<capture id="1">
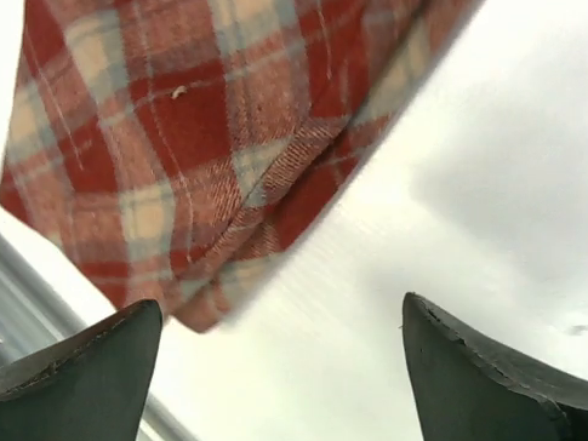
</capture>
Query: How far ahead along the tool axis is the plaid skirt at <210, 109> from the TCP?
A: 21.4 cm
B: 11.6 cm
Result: B
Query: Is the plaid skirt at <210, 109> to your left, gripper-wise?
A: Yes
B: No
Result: A
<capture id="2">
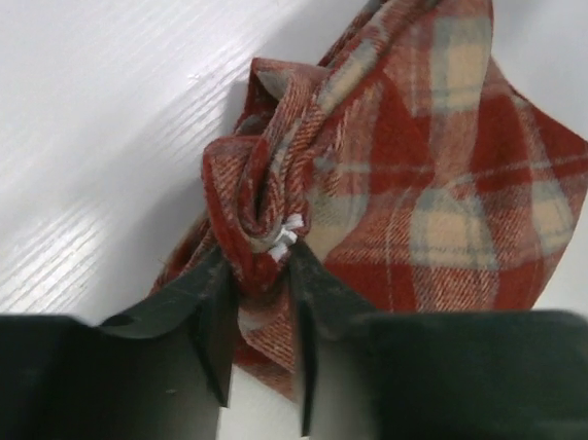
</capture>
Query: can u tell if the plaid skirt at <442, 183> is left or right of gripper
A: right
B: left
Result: A
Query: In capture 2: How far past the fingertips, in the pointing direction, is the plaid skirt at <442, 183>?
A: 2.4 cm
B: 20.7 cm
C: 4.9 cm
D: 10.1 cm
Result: C
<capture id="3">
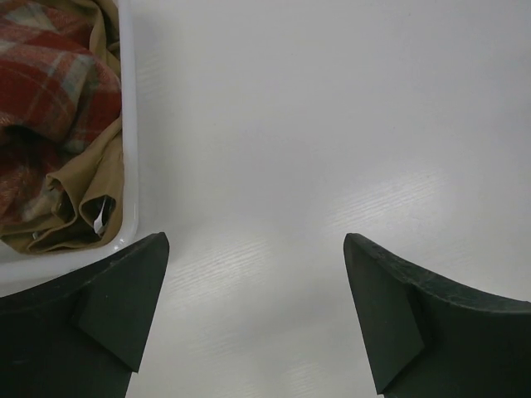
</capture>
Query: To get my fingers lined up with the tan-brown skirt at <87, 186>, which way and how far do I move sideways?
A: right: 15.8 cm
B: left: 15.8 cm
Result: B
